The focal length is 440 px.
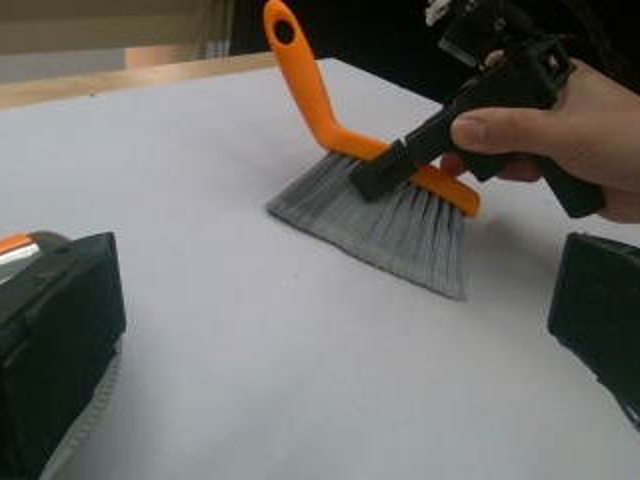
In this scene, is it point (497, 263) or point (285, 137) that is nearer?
point (497, 263)

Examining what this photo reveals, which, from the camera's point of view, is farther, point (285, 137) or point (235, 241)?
point (285, 137)

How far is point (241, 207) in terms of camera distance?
0.305m

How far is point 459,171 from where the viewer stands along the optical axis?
30.8 cm

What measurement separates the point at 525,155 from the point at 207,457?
239mm

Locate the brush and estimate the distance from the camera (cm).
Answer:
[397,223], 30.1 cm

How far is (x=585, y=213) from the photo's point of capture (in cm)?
27.4

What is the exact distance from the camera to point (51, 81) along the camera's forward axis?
1.455 ft

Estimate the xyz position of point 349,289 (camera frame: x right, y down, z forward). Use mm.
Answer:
(17, 29, 264)

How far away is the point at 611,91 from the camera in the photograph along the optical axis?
241mm

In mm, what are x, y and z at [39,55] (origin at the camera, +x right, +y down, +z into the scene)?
(-897, -592, 1317)

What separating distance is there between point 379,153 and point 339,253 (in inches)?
2.81

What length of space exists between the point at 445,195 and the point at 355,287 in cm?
9.7

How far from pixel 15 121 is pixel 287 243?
0.246 m

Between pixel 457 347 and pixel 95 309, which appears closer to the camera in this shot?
pixel 95 309

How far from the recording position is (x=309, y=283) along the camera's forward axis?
0.259 metres

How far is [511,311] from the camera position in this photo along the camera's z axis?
28.2cm

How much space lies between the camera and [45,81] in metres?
0.440
